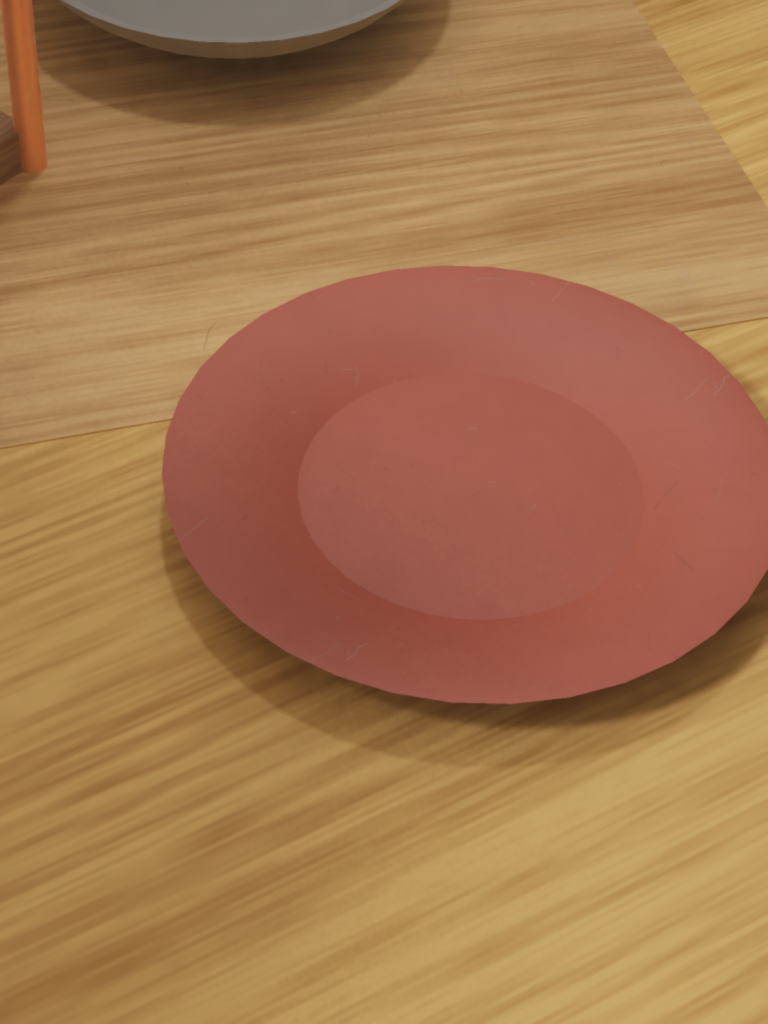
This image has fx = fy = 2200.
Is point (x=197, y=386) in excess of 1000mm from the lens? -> No.
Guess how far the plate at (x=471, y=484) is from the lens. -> 633mm.
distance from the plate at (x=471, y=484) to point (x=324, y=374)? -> 59mm.
